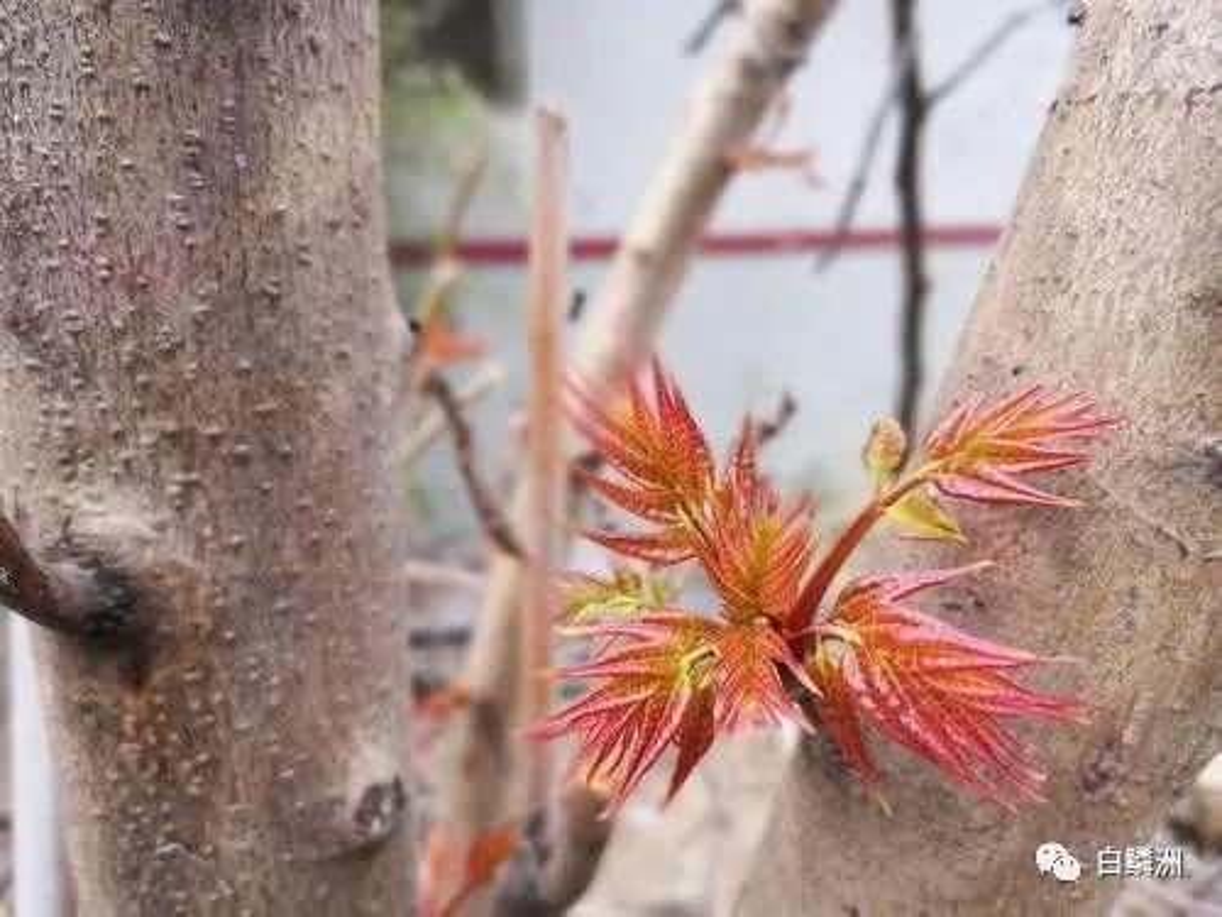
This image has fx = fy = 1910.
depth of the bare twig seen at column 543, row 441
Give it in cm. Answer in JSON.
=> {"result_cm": 76.0}
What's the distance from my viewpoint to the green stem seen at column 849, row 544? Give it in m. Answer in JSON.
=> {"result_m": 0.437}
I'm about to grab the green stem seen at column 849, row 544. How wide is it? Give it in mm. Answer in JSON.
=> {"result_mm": 5}
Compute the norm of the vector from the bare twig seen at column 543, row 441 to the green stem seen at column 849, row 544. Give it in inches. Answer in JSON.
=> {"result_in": 13.2}
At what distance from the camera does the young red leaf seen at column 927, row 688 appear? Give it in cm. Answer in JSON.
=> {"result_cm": 42.6}
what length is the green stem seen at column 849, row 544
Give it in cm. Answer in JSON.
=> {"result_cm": 4.8}
